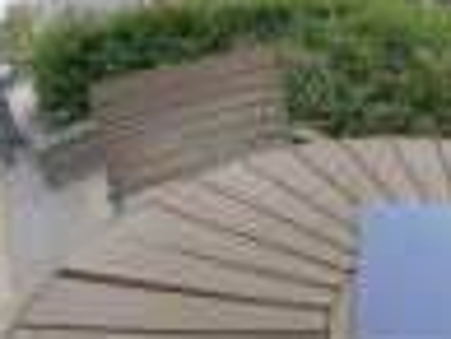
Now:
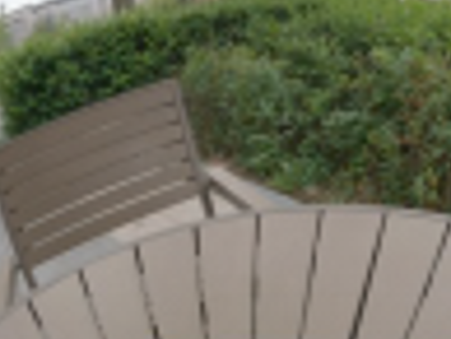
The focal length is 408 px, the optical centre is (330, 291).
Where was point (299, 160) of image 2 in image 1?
hidden
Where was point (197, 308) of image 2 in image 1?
[372, 182]
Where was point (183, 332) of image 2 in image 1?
[368, 192]
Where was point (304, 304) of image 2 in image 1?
[449, 184]
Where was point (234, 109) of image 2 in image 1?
hidden
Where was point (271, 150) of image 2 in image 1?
hidden
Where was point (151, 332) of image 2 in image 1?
[340, 191]
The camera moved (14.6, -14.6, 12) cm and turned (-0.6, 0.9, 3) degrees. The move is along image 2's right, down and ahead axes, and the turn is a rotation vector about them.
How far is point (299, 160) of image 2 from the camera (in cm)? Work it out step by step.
Same point in image 1: hidden, so can't triangulate
Depth by eye ~ 211.3 cm
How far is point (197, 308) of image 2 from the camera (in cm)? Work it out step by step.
Same point in image 1: (372, 182)
Lens distortion: too large to triangulate
Depth by eye ~ 33.1 cm
